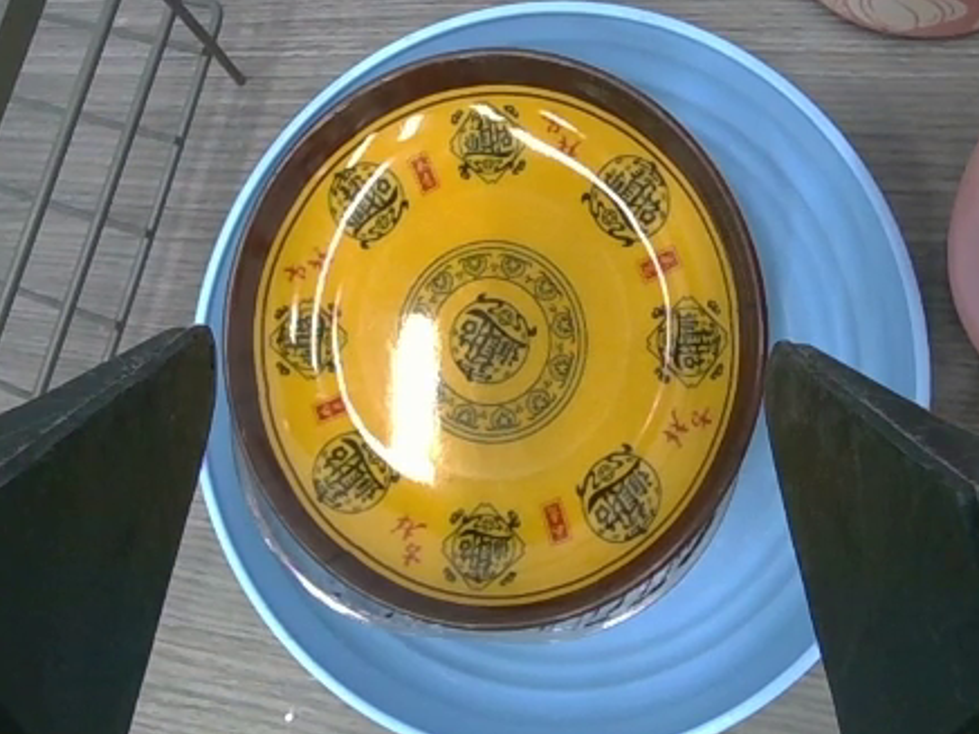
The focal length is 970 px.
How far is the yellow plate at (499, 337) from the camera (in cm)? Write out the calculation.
Actual span ≈ 14.9 cm
Opposite edges: (496, 52), (496, 627)
Span in pixels = 627 - 52 = 575 px
Distance from the camera = focal length * actual span / span in pixels = 970 * 14.9 / 575 = 25.1 cm
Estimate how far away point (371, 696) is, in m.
0.248
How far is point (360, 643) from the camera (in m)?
0.258
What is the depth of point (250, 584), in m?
0.262
